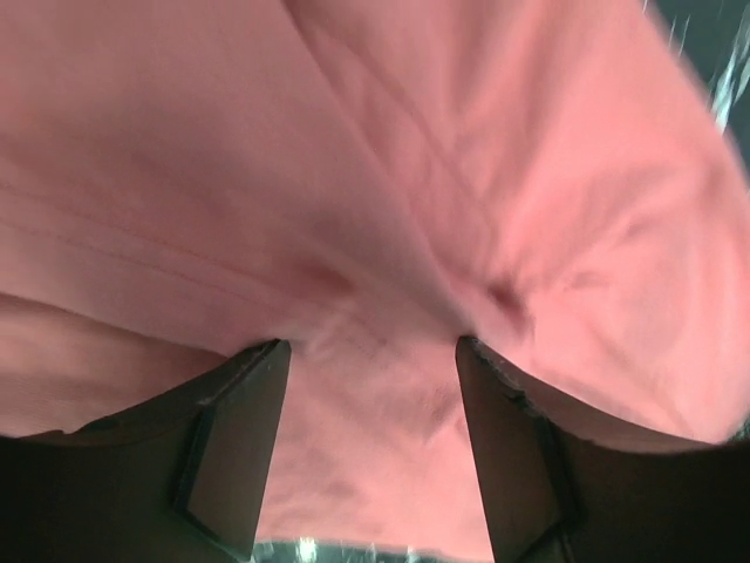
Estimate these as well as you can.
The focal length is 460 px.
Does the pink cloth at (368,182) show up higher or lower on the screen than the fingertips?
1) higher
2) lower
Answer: 1) higher
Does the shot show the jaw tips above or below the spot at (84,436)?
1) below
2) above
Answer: 2) above
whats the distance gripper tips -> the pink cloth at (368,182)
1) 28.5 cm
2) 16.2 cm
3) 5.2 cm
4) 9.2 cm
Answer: 3) 5.2 cm
